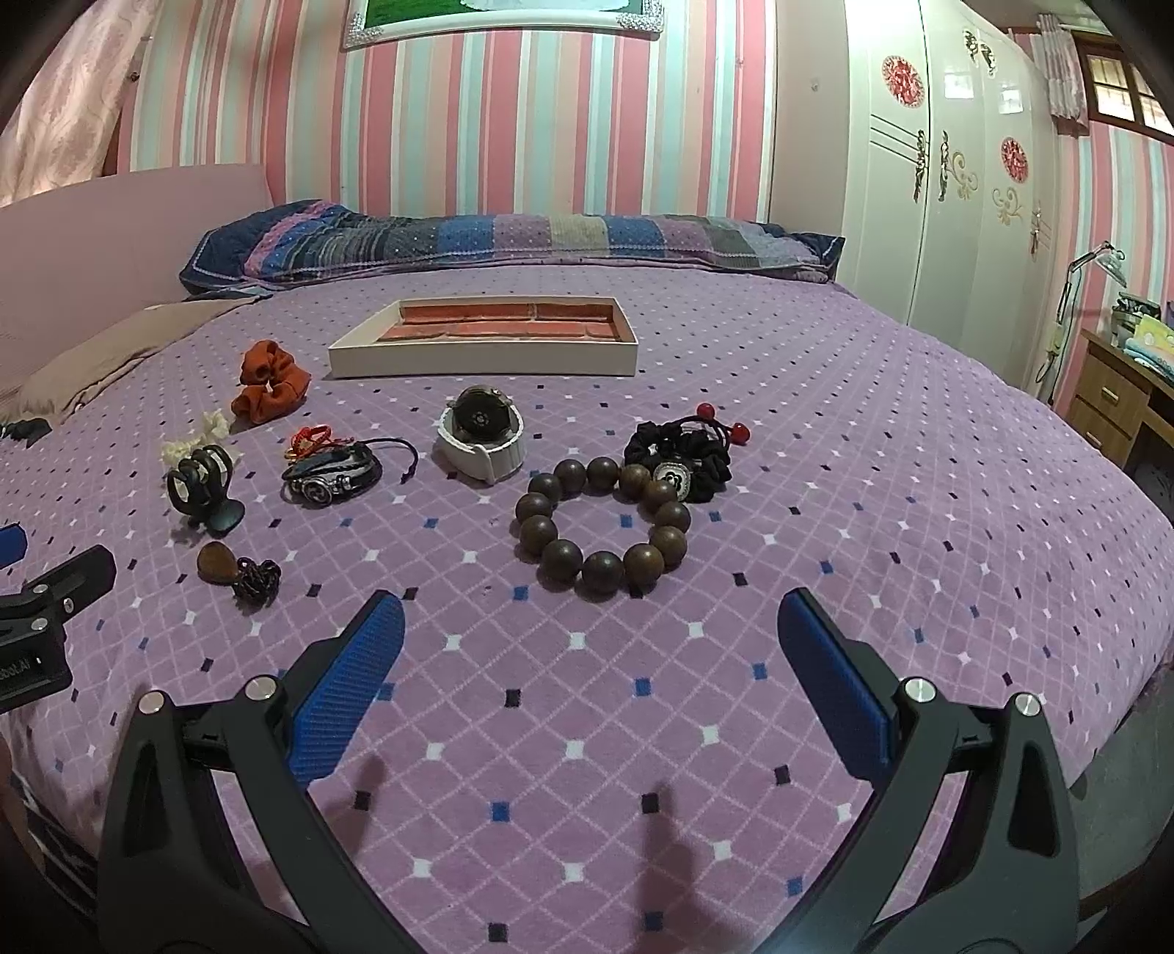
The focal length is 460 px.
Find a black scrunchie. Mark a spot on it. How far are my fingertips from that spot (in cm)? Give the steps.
Where the fingertips would meet: pixel (589, 592), depth: about 12.9 cm
Black scrunchie: pixel (698, 448), depth: about 29.3 cm
Forward = object depth - fingertip depth = 29.3 - 12.9 = 16.4 cm
Right of the fingertips: about 7.3 cm
Down from the fingertips: about -4.9 cm
Distance = sqrt(forward^2 + right^2 + down^2) = sqrt(16.4^2 + 7.3^2 + (-4.9)^2) = 18.6 cm
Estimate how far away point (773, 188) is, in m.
1.637
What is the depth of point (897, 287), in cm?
131.6
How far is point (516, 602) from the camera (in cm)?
20.0
